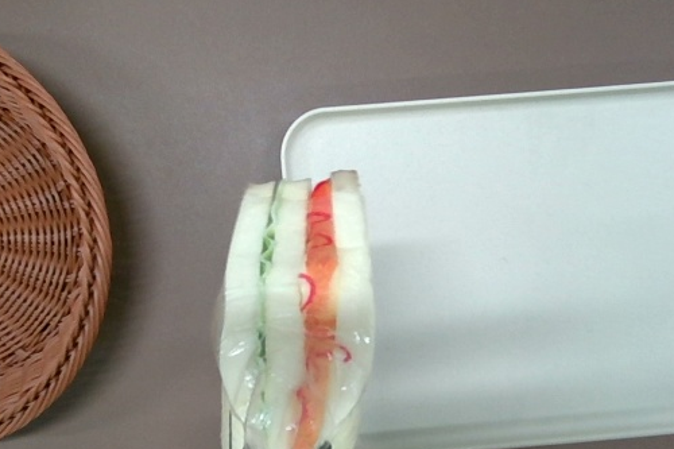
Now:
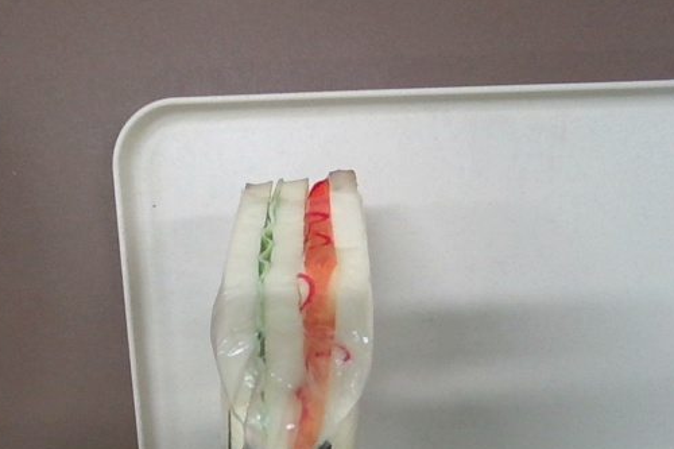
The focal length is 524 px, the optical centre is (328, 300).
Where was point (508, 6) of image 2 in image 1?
[552, 34]
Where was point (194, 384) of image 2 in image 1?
hidden
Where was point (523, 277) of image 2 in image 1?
[568, 224]
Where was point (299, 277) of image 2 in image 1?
moved
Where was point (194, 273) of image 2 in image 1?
hidden
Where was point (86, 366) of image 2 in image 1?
hidden
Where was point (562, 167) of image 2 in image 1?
[593, 145]
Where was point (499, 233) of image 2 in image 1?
[550, 194]
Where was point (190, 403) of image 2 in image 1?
hidden
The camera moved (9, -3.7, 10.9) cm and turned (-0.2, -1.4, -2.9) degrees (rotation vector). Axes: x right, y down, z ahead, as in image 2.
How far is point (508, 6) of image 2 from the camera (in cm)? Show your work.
Same point in image 1: (552, 34)
Lens distortion: small
Without the rotation = (552, 34) rotated by (0.2, 1.4, 2.9) degrees = (581, 41)
Disparity in x = 581 - 508 = 73 px
Pixels from centre = 581 - 328 = 253 px
Depth = (focal length * move right - pixels from centre * move ahead) / disparity = (524 * 9 - 253 * 10.9) / 73 = (4716 - 2757.7) / 73 = 1958.3 / 73 = 26.8 cm
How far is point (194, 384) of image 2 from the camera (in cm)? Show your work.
Same point in image 1: hidden, so can't triangulate
Estimated depth ~ 29.2 cm
